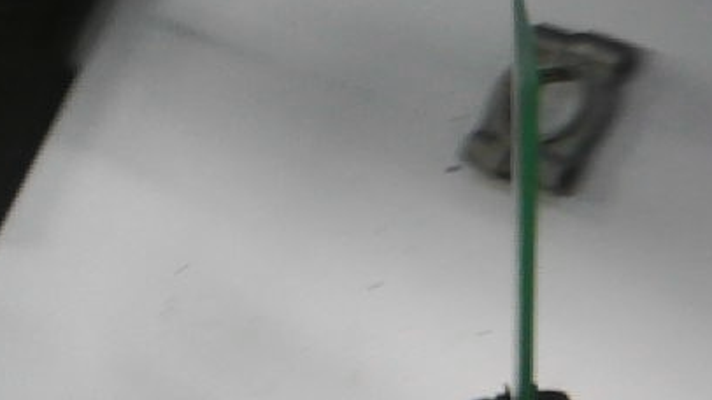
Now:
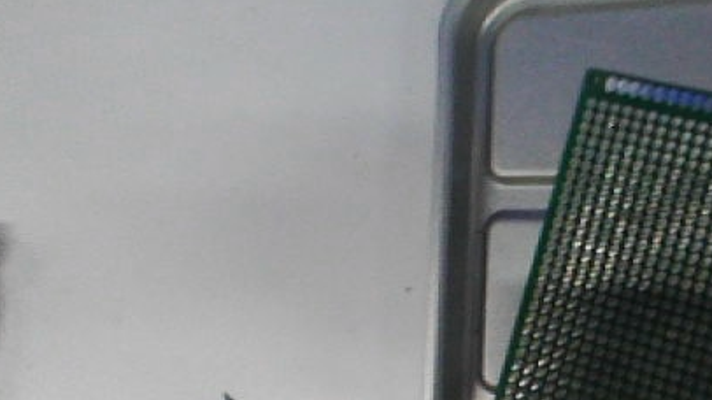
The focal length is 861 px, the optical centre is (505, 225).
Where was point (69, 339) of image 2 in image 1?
[680, 152]
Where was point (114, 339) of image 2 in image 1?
out of view
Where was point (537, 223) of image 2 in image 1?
out of view
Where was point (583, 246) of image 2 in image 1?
out of view
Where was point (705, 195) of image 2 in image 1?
out of view
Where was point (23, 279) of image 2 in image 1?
[648, 97]
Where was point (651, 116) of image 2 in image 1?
out of view
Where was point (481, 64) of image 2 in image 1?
out of view
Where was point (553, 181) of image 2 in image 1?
out of view
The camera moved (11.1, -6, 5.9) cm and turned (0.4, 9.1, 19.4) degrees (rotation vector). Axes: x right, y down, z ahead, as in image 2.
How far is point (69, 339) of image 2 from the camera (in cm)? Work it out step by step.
Match in image 1: (680, 152)
Lens distortion: small
Corrected for the turn = (680, 152) rotated by (-0.4, -9.1, -19.4) degrees = (511, 129)
Parallax in x = 511 − 69 = 442 px
Pixels from centre = 511 − 505 = 6 px
Depth = (focal length × move right − pixels from centre × move ahead) ÷ parallax = (861 × 11.1 − 6 × 5.9) ÷ 442 = (9557.1 − 35.4) ÷ 442 = 9521.7 ÷ 442 = 21.5 cm
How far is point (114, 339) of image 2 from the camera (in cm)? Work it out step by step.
Match in image 1: out of view, so can't triangulate
Estimated depth ≈ 21.4 cm
